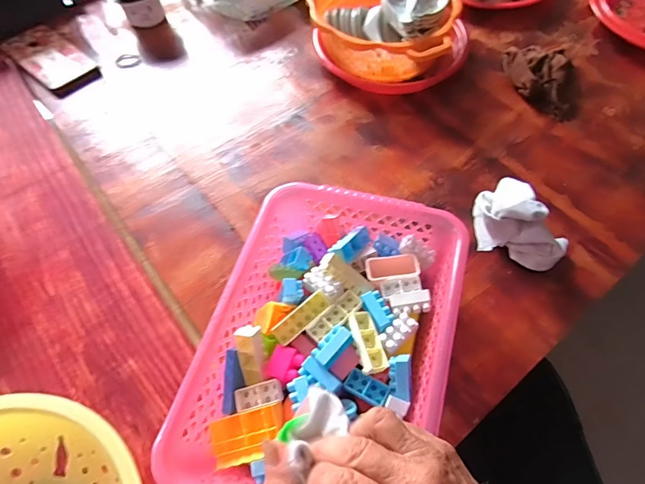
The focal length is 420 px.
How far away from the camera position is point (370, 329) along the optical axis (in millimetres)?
409

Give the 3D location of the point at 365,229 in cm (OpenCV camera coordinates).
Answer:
(5.0, -1.4, 46.7)

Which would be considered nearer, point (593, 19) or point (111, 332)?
point (111, 332)

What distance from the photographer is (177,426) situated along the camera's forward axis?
0.362m

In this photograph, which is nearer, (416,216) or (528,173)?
(416,216)

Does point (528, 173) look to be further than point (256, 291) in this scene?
Yes

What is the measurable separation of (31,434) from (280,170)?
379 millimetres

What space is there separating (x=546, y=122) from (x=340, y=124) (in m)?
0.298

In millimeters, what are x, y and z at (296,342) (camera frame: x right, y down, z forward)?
(-23, 100, 424)

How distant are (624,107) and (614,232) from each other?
0.237m

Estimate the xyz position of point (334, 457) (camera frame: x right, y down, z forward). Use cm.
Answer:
(0.8, 12.7, 24.7)

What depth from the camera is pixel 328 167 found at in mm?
577

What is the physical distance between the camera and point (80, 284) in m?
0.522

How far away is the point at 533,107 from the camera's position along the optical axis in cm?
59.8

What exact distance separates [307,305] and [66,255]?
0.309 metres

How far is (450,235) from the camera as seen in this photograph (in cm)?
43.0

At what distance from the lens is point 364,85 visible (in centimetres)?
64.3

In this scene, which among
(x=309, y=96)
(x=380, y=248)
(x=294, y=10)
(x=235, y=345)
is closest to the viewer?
(x=235, y=345)

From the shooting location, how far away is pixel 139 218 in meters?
0.563

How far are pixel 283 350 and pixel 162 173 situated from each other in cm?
32.3

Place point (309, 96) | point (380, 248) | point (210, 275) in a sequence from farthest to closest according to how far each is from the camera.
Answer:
point (309, 96)
point (210, 275)
point (380, 248)

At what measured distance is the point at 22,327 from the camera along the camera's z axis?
1.652 ft

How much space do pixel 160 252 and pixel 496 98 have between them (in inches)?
20.34
